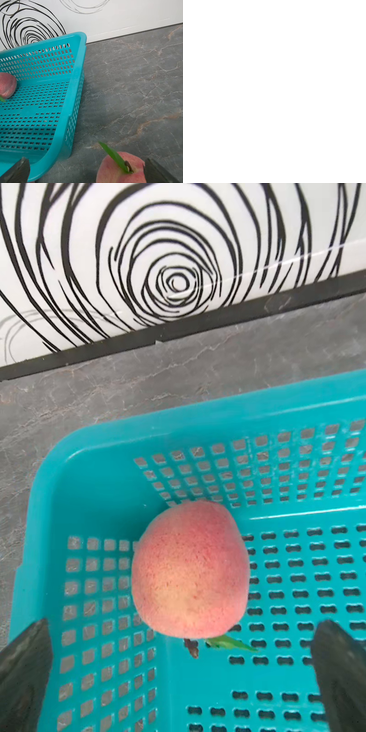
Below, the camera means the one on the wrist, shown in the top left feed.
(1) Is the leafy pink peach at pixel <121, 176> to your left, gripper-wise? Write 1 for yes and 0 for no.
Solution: 0
